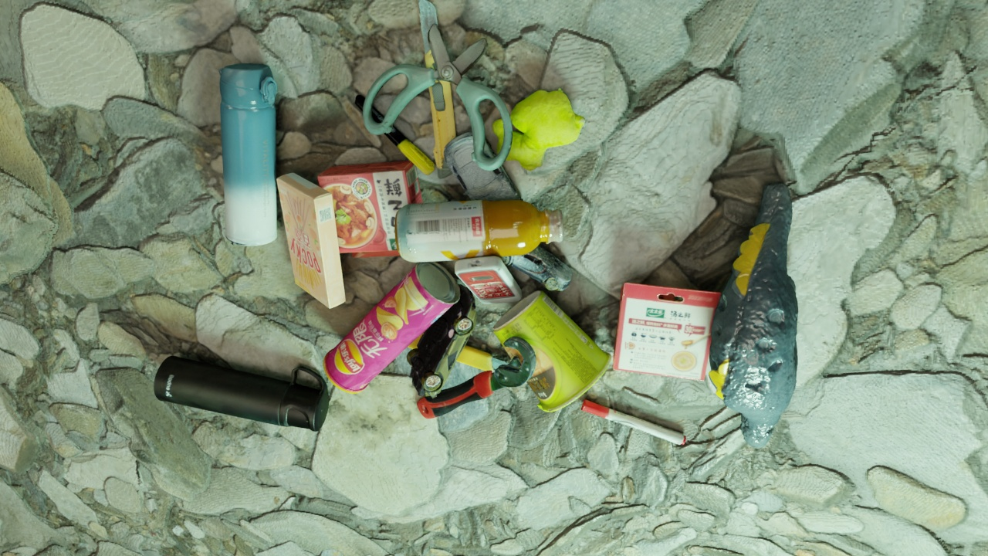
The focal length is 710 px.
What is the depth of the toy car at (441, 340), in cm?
91.5
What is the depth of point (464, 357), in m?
0.954
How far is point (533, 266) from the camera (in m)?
0.845
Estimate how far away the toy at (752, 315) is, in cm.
81.7
